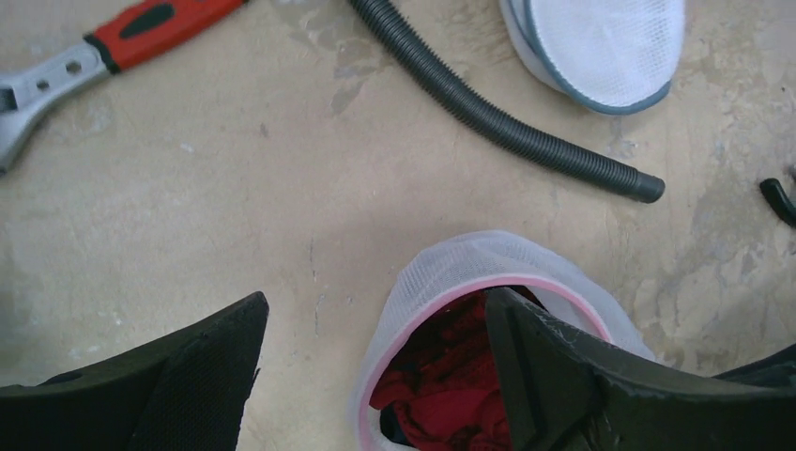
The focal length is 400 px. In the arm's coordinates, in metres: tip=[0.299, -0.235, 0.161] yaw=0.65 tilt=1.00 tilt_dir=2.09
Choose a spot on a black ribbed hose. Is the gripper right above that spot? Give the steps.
Black ribbed hose: at (526, 141)
Spot straight below the gripper: (351, 295)
Error right in the picture ~ 0.130 m
Error up in the picture ~ 0.118 m
Picture right, in the arm's axes = (cos(yaw), sin(yaw)) = (cos(0.65), sin(0.65)) = (0.796, 0.605)
Picture up, in the arm's axes = (-sin(yaw), cos(yaw)) = (-0.605, 0.796)
Move = error right * picture right + error up * picture up = 0.130 * (0.796, 0.605) + 0.118 * (-0.605, 0.796) = (0.032, 0.173) m
New position = tip + move = (0.299, -0.235) + (0.032, 0.173) = (0.331, -0.062) m
Length of the move = sqrt(0.032**2 + 0.173**2) = 0.176 m
Lined up (within 0.02 m)? 0.176 >= 0.02, so no
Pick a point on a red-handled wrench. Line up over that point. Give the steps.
Red-handled wrench: at (156, 23)
Spot straight below the gripper: (351, 295)
Error right in the picture ~ -0.136 m
Error up in the picture ~ 0.179 m
Picture right, in the arm's axes = (cos(yaw), sin(yaw)) = (cos(0.65), sin(0.65)) = (0.796, 0.605)
Picture up, in the arm's axes = (-sin(yaw), cos(yaw)) = (-0.605, 0.796)
Move = error right * picture right + error up * picture up = -0.136 * (0.796, 0.605) + 0.179 * (-0.605, 0.796) = (-0.217, 0.060) m
New position = tip + move = (0.299, -0.235) + (-0.217, 0.060) = (0.082, -0.175) m
Length of the move = sqrt((-0.217)**2 + 0.060**2) = 0.225 m
Lined up before the move (within 0.02 m)? 0.225 >= 0.02, so no
